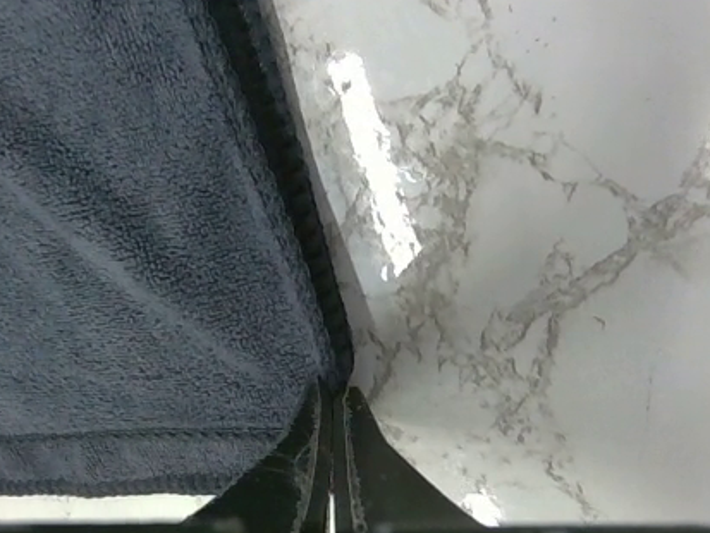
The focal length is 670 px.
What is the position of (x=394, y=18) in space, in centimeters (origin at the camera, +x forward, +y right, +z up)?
(11.8, 0.7, 4.2)

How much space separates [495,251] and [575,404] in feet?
0.116

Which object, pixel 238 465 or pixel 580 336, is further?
pixel 238 465

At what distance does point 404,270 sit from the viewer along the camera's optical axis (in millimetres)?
135

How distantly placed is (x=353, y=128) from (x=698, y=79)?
0.189 ft

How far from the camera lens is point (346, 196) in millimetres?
133

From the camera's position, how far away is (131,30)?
0.135 metres

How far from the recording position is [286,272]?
14.4cm

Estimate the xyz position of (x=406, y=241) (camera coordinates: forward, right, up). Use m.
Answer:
(0.132, 0.010, 0.005)

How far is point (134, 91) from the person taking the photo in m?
0.141

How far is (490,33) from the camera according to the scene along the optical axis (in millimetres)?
113

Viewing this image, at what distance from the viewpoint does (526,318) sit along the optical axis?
0.130m

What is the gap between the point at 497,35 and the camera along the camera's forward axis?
113mm

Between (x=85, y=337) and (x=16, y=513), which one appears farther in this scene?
(x=16, y=513)

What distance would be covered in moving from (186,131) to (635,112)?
0.086 m

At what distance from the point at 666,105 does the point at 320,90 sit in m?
0.059

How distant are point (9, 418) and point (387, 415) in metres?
0.122

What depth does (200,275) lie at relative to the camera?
0.152 meters

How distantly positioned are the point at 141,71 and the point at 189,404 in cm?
8.2

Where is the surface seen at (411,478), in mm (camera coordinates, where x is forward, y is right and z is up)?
(91, 8, -29)

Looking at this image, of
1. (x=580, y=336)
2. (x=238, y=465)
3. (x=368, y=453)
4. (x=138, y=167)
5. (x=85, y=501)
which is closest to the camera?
(x=368, y=453)

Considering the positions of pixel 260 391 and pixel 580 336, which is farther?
pixel 260 391

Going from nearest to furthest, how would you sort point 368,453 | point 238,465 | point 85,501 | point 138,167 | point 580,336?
point 368,453 → point 580,336 → point 138,167 → point 238,465 → point 85,501
